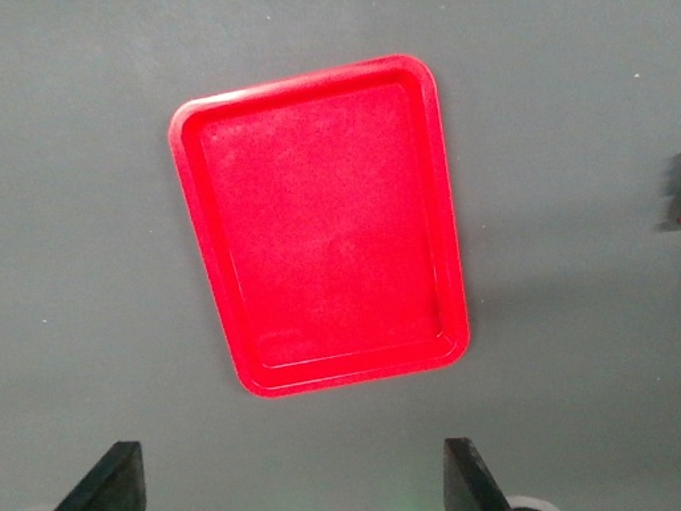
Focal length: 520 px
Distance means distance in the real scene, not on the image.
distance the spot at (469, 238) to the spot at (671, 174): 22.1 cm
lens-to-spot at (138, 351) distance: 59.3 cm
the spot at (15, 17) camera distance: 49.9 cm
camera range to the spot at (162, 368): 59.9 cm
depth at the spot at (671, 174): 55.5 cm
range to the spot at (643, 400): 62.5 cm
